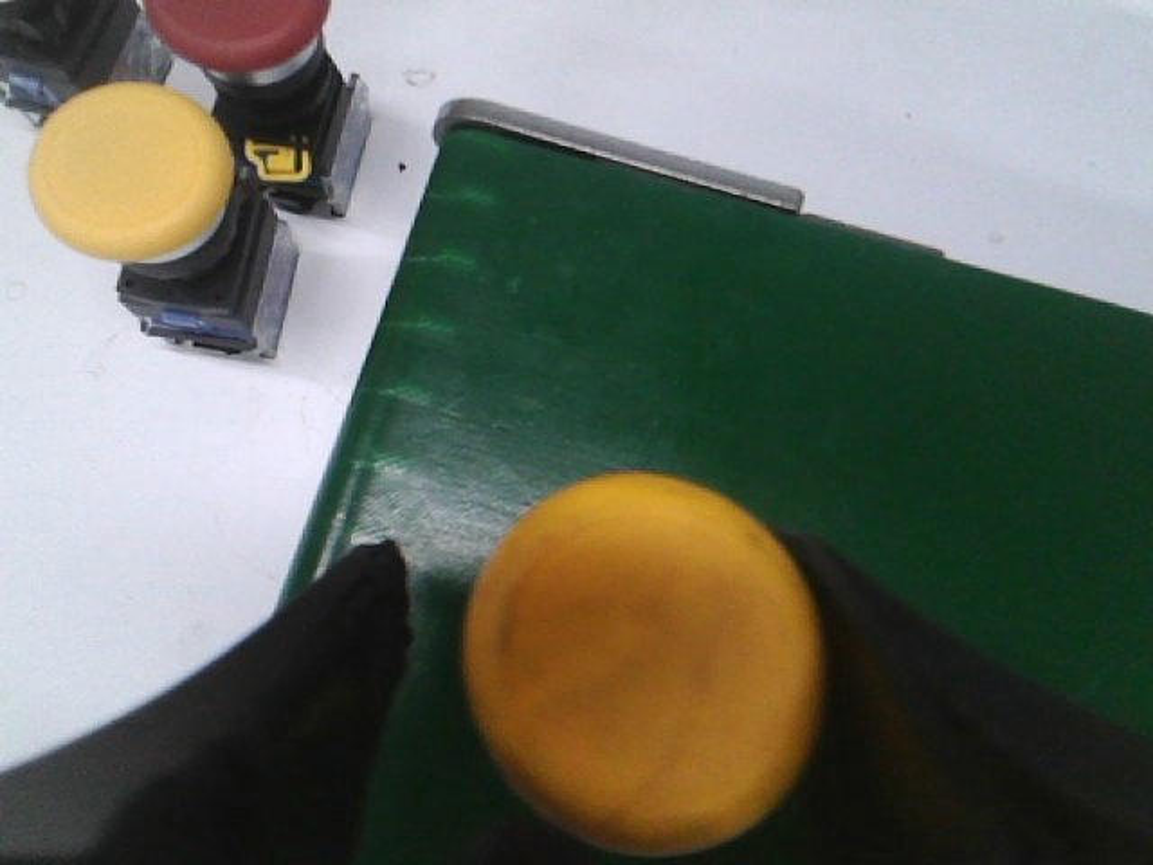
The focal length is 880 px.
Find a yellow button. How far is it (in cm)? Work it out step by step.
Pixel: (644, 658)
Edges: (463, 664), (824, 664)
Span in the image = 824 - 463 = 361 px
Actual span ≈ 4.0 cm
Depth = focal length × actual span / span in the image = 880 × 4.0 / 361 = 9.8 cm
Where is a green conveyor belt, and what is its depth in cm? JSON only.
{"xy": [757, 361], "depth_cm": 18.3}
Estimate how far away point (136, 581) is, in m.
0.23
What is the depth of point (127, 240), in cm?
17.2
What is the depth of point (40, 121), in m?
0.25
